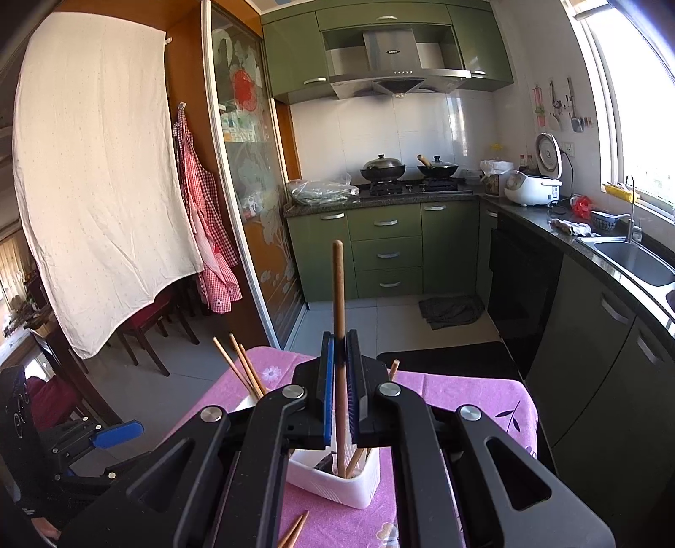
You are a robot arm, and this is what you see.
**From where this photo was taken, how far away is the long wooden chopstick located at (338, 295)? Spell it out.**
Fourteen centimetres

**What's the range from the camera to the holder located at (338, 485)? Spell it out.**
Seventeen centimetres

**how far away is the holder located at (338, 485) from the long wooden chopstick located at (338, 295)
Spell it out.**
Sixteen centimetres

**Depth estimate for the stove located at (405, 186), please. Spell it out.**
One hundred seventy-two centimetres

